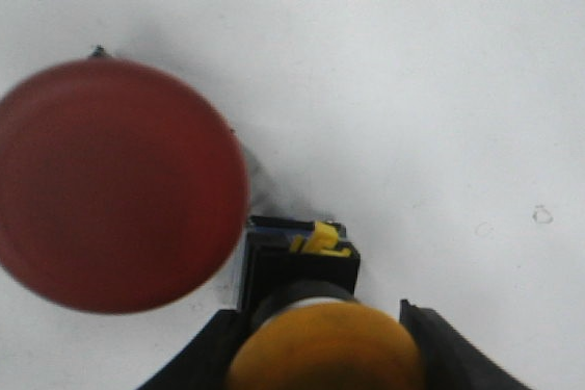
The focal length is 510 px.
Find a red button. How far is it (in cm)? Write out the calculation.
Pixel: (118, 179)
Edge pixels: (118, 60), (118, 311)
Size in pixels = 311 - 60 = 251 px
Physical size: about 3.7 cm
Distance from the camera = focal length * physical size / size in pixels = 510 * 3.7 / 251 = 7.5 cm
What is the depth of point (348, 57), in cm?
15.0
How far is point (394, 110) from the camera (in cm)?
15.8
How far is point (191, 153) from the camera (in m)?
0.07
